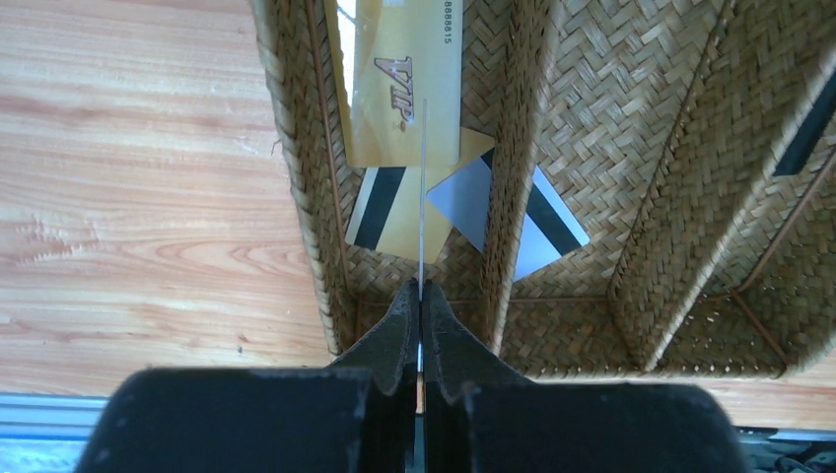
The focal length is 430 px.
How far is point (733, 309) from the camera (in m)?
0.26
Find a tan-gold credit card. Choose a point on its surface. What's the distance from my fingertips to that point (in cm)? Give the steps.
Where the fingertips would meet: at (421, 290), depth ~ 14.9 cm
Tan-gold credit card: at (395, 36), depth ~ 17.1 cm
Forward = object depth - fingertip depth = 17.1 - 14.9 = 2.2 cm
Right of the fingertips ~ -1.1 cm
Down from the fingertips ~ -10.0 cm
Straight-line distance = sqrt(forward**2 + right**2 + down**2) = sqrt(2.2**2 + (-1.1)**2 + (-10.0)**2) = 10.3 cm
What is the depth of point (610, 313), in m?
0.26
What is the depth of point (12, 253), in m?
0.25
